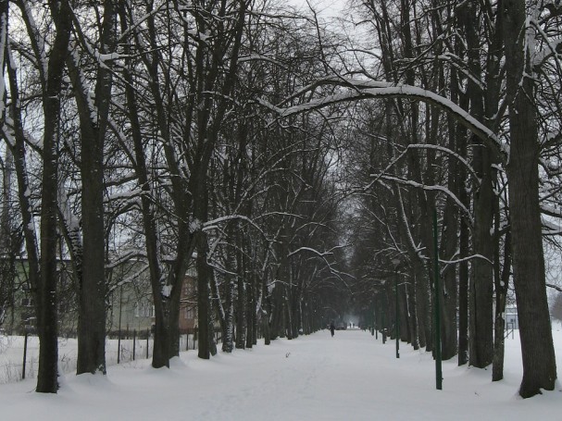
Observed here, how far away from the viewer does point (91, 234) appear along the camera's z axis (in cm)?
1313

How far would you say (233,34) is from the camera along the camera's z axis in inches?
583

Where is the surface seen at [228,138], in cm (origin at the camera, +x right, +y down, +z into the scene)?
(-181, -248, 2244)

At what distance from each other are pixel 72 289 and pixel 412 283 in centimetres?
2059

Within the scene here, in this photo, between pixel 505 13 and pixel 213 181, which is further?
pixel 213 181

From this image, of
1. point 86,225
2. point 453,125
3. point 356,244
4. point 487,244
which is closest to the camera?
point 86,225

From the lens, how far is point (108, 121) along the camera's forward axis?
49.7 feet

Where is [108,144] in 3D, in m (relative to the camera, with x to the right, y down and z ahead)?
(-4.75, -1.81, 18.11)

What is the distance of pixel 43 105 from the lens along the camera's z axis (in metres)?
11.5

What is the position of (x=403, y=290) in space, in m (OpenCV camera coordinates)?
(8.21, 5.41, 43.75)

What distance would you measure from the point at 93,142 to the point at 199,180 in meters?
5.12

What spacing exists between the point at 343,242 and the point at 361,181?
1012 inches

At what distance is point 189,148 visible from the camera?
19.2 meters

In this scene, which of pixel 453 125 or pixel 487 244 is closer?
pixel 487 244

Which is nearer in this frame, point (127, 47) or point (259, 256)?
point (127, 47)

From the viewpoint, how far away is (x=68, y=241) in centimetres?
1372

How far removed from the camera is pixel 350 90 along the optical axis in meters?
11.5

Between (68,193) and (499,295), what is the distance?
1005 cm

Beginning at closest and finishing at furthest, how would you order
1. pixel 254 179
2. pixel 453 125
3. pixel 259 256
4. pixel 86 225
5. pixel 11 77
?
1. pixel 11 77
2. pixel 86 225
3. pixel 453 125
4. pixel 254 179
5. pixel 259 256

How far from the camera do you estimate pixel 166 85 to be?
1547cm

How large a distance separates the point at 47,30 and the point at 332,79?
4.80m

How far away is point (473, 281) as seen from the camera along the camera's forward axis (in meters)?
17.4

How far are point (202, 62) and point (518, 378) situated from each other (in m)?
11.0
